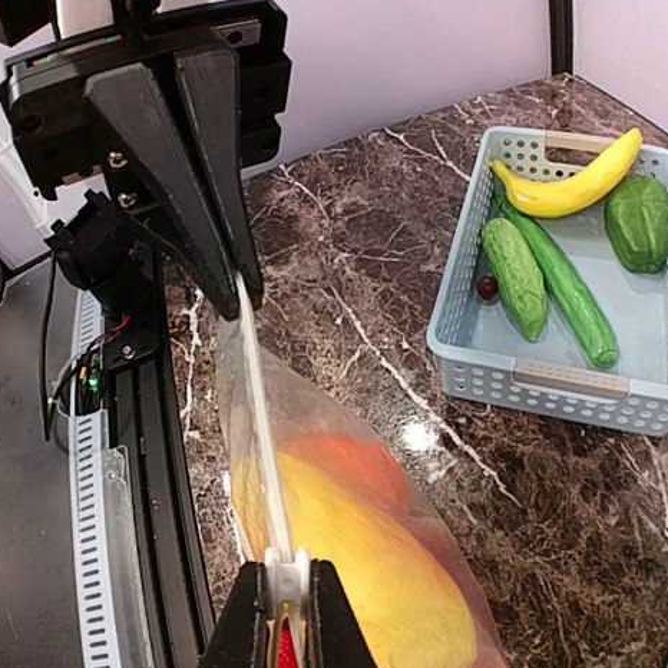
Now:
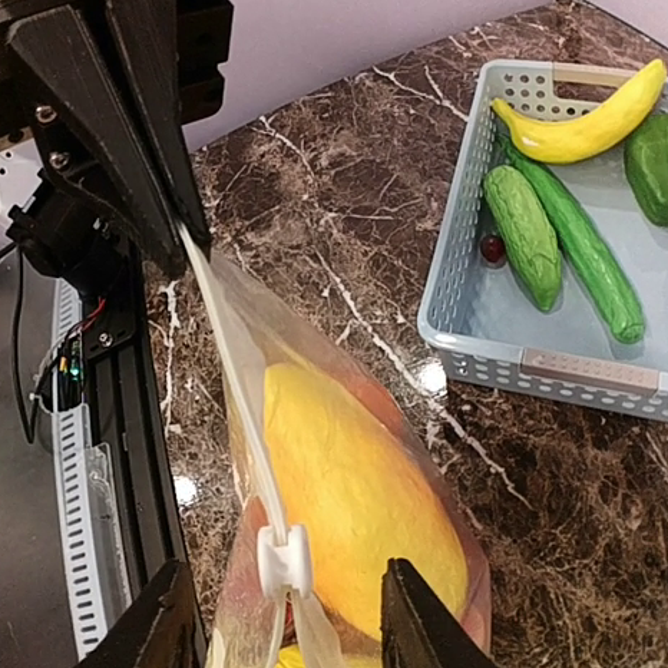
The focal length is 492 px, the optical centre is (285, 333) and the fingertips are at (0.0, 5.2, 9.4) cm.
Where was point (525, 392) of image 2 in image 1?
[514, 406]
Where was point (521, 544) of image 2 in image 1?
[512, 536]
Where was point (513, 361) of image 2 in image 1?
[507, 370]
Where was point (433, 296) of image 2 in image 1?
[439, 318]
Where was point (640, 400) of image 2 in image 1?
[614, 410]
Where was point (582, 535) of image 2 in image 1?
[566, 529]
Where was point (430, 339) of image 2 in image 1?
[436, 351]
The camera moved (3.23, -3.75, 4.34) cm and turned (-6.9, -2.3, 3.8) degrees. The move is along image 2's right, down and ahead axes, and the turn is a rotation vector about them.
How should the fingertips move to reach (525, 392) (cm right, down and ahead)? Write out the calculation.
In image 1: (514, 406)
Lens distortion: noticeable, but triangulation still works here
Without the rotation = (514, 406) rotated by (6.9, 2.3, -3.8) degrees = (539, 331)
Shift in y = 331 − 392 = -61 px
Pixels from centre = 331 − 333 = -2 px
Depth = (focal length × move down − pixels from centre × move ahead) ÷ shift = (492 × (-3.75) − (-2) × 4.34) ÷ (-61) = (-1845 − (-8.68)) ÷ (-61) = -1836.32 ÷ (-61) = 30.1 cm
Right of the camera ≈ 16.1 cm
Down from the camera ≈ 3.9 cm
Offset = (right, down, depth) − fingertips = (16.1, 3.9, 30.1) − (0.0, 5.2, 9.4) = (16.1, -1.3, 20.7) cm
Would closing now pinch that exact spot? no
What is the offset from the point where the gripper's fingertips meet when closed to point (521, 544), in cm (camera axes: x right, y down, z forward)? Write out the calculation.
In image 1: (512, 536)
Lens distortion: noticeable, but triangulation still works here
Without the rotation = (512, 536) rotated by (6.9, 2.3, -3.8) degrees = (538, 457)
Shift in y = 457 − 544 = -87 px
Pixels from centre = 457 − 333 = 124 px
Depth = (focal length × move down − pixels from centre × move ahead) ÷ shift = (492 × (-3.75) − 124 × 4.34) ÷ (-87) = (-1845 − 538.16) ÷ (-87) = -2383.16 ÷ (-87) = 27.4 cm
Right of the camera ≈ 15.3 cm
Down from the camera ≈ 13.6 cm
Offset = (right, down, depth) − fingertips = (15.3, 13.6, 27.4) − (0.0, 5.2, 9.4) = (15.3, 8.4, 18.0) cm
Would closing now pinch that exact spot? no
